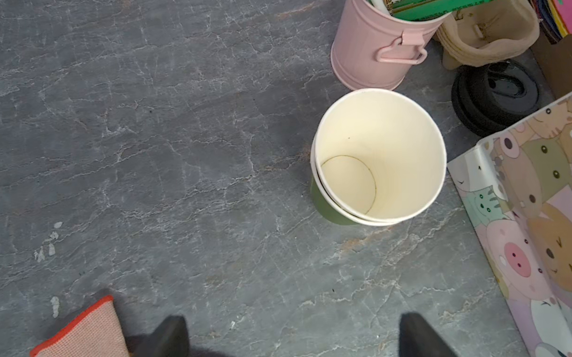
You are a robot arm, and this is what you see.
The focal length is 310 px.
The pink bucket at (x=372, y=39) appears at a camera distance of 280 mm.
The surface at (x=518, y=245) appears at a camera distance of 273 mm.
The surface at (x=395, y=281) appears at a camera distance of 315 mm.
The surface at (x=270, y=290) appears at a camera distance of 307 mm.
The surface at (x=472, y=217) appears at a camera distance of 328 mm.
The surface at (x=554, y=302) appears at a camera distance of 256 mm.
